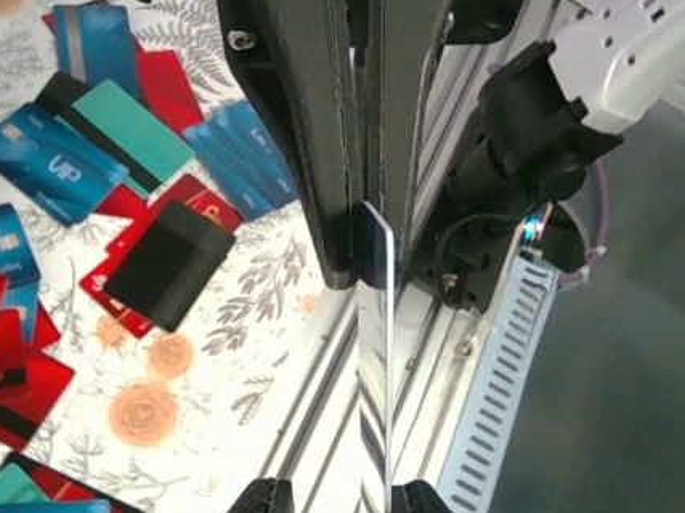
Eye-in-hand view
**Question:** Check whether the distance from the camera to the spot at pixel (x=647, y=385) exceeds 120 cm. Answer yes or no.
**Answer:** No.

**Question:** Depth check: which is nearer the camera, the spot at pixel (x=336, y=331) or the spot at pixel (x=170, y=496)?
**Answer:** The spot at pixel (x=170, y=496).

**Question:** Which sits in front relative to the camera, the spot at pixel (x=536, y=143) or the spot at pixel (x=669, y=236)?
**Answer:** The spot at pixel (x=536, y=143).

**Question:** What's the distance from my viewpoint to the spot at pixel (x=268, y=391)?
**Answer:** ~45 cm.

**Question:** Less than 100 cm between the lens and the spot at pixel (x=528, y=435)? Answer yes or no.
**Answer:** Yes.

